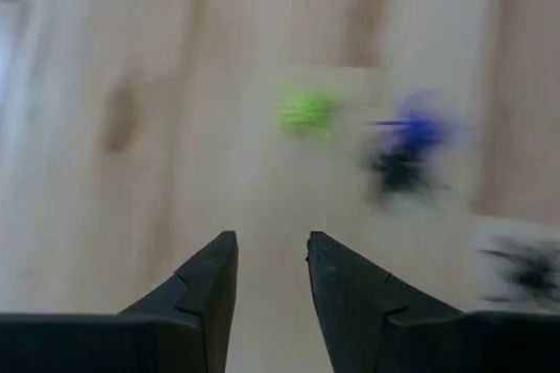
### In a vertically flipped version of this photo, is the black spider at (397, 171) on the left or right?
Right.

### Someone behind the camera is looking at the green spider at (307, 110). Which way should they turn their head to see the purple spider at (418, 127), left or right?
Right.

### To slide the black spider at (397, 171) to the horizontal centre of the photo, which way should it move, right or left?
Left.

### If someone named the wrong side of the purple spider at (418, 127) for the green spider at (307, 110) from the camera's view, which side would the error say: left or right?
Right.

